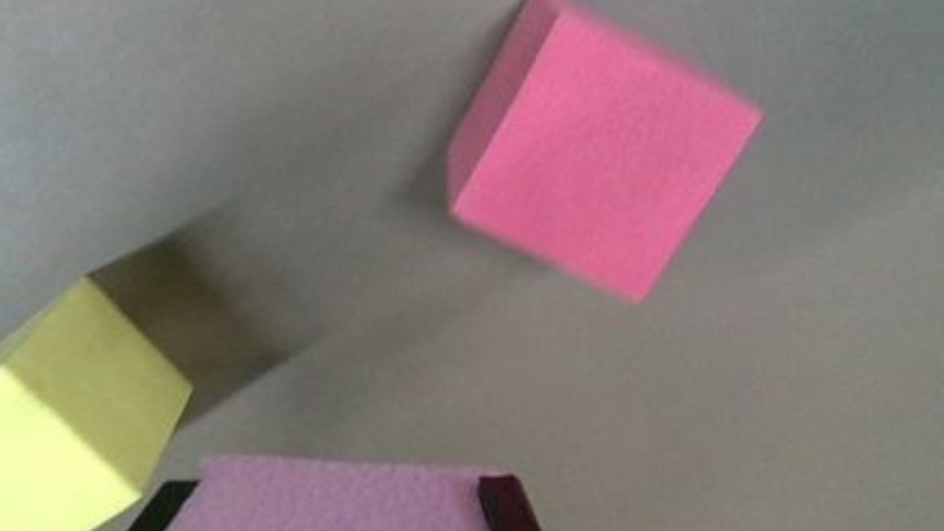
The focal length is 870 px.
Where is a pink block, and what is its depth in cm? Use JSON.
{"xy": [595, 146], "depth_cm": 22.2}
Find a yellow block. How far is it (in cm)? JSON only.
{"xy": [45, 440], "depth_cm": 26.2}
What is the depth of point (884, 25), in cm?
26.6
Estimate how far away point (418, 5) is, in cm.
27.3
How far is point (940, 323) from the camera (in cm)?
29.8
